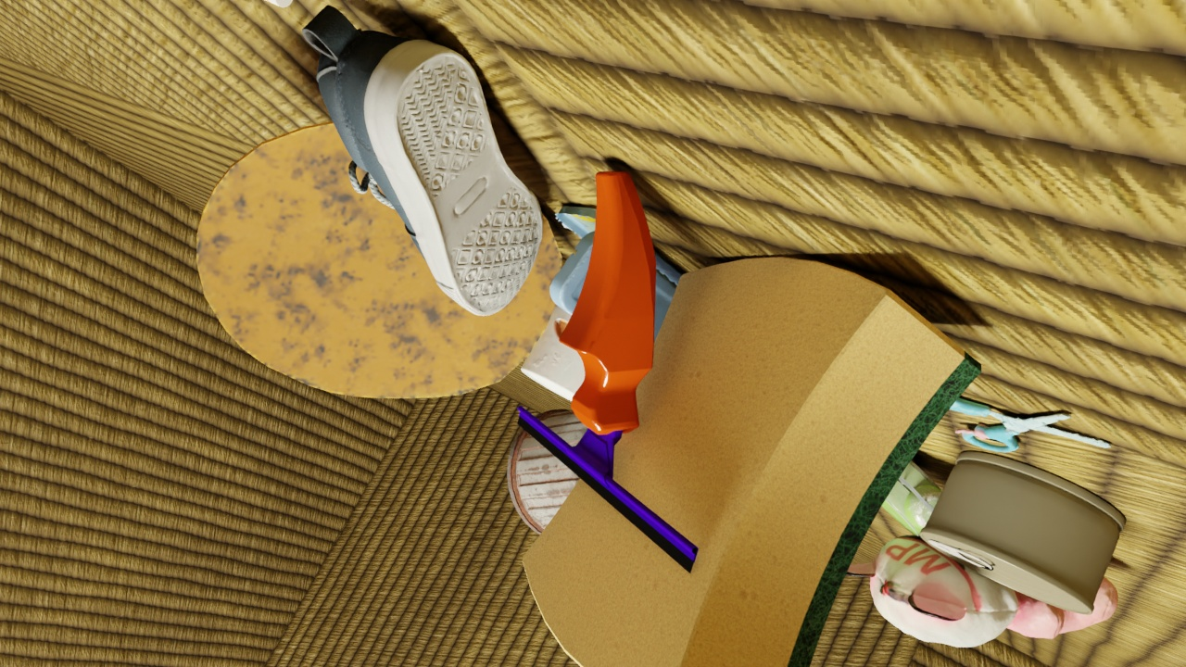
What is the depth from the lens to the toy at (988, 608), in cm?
76.6
